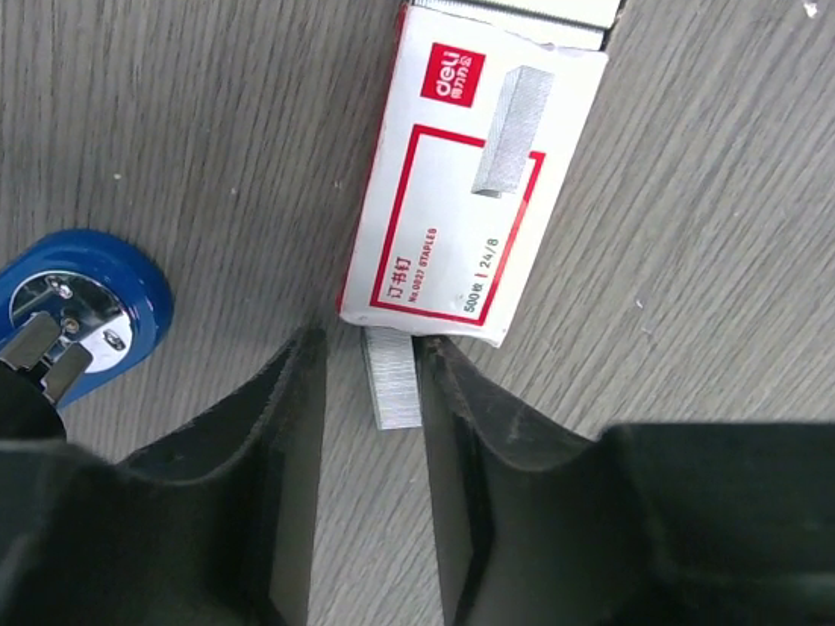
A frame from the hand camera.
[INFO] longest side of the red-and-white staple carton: 6.5 cm
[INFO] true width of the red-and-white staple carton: 3.8 cm
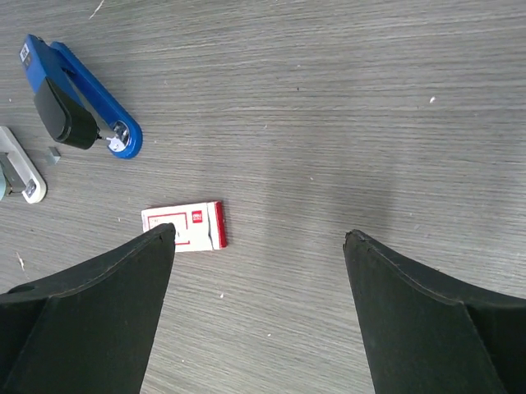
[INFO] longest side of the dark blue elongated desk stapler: 13.7 cm
